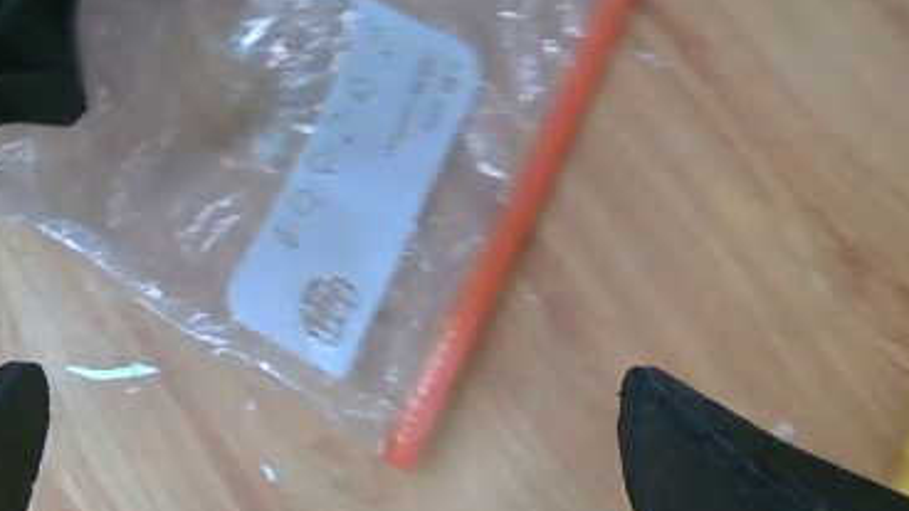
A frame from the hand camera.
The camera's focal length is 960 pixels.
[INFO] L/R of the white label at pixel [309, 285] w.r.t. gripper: left
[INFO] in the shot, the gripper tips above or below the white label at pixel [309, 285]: below
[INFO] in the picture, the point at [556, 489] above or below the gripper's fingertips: below
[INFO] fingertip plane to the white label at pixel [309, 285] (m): 0.152
